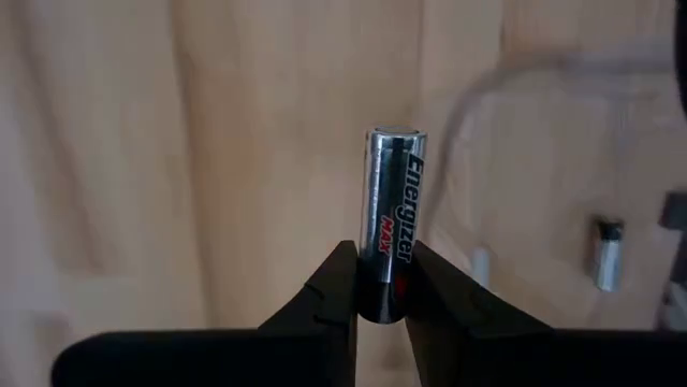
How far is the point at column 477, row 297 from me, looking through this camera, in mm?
68 mm
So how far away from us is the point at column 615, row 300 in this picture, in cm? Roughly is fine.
26 cm
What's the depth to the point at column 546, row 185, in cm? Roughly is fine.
23 cm
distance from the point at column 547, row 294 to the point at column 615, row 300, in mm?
56 mm
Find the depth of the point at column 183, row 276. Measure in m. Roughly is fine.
0.23 m
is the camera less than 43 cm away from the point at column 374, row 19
yes
